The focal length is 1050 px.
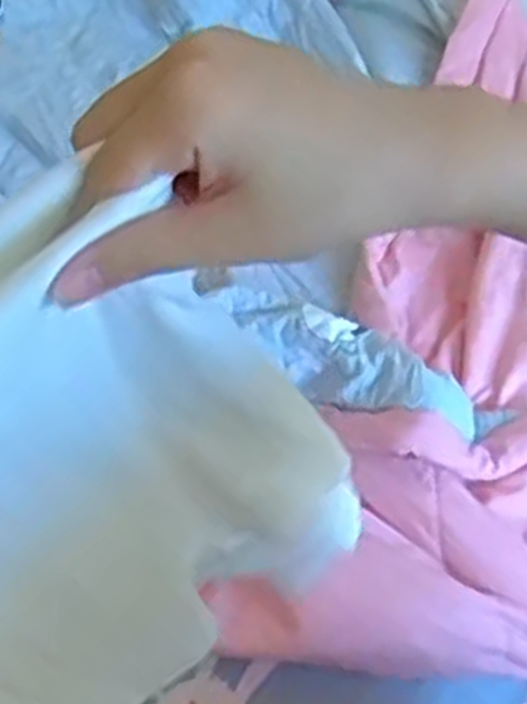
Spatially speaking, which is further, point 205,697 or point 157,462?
point 205,697

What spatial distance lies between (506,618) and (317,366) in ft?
0.899

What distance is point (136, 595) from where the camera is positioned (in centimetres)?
42.5

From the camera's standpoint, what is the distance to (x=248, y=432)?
41.1cm

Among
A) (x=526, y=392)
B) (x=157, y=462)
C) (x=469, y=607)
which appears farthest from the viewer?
(x=526, y=392)

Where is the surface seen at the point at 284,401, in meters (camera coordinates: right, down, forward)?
(0.008, 0.019, 0.416)

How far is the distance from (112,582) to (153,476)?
0.148 ft

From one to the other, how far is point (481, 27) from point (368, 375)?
38.6cm

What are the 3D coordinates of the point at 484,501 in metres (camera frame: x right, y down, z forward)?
(0.200, 0.134, 0.958)

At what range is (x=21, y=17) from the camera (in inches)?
49.59

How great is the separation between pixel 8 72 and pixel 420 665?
2.621ft

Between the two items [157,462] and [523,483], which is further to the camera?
[523,483]

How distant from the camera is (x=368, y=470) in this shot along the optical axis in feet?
3.106

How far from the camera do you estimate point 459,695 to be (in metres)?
0.944

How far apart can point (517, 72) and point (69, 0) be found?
565mm

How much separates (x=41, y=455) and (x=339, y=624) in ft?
1.878

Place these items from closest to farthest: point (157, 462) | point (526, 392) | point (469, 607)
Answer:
point (157, 462) → point (469, 607) → point (526, 392)

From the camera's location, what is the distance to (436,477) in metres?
0.956

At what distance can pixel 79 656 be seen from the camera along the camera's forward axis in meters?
0.424

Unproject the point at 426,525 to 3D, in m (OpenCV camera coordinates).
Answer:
(0.145, 0.153, 0.947)

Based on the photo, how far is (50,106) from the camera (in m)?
1.213

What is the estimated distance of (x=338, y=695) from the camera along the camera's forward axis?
3.065 ft
